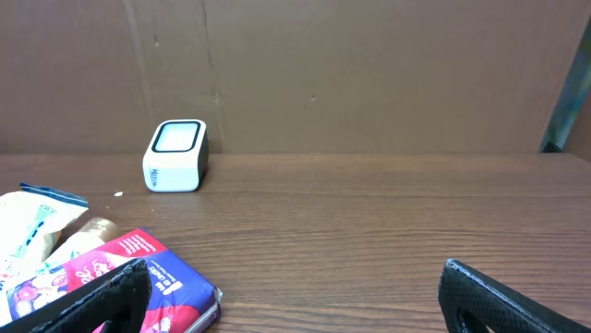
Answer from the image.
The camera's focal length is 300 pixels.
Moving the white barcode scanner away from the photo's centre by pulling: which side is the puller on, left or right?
Left
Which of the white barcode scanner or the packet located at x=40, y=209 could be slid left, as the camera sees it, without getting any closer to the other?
The packet
